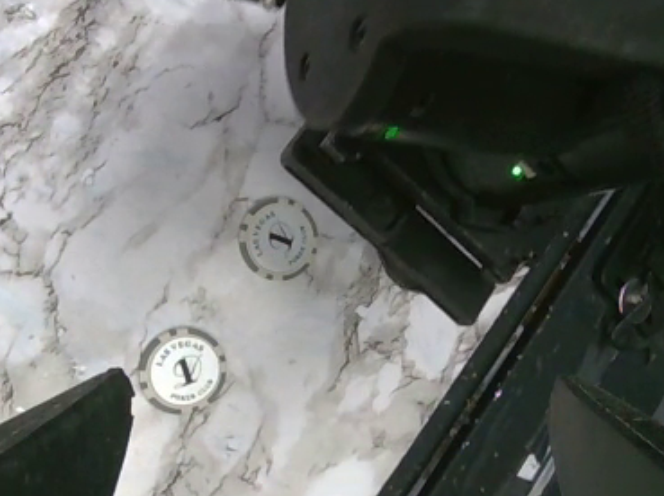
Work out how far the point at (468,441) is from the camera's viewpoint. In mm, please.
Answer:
Estimated at 401 mm.
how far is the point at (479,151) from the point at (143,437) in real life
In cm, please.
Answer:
They're about 22.6 cm apart.
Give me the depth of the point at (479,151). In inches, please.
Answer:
I'd estimate 6.3 in.
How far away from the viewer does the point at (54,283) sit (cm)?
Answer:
Looks like 30.3 cm.
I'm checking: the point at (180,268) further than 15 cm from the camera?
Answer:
Yes
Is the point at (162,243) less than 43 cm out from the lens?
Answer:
Yes
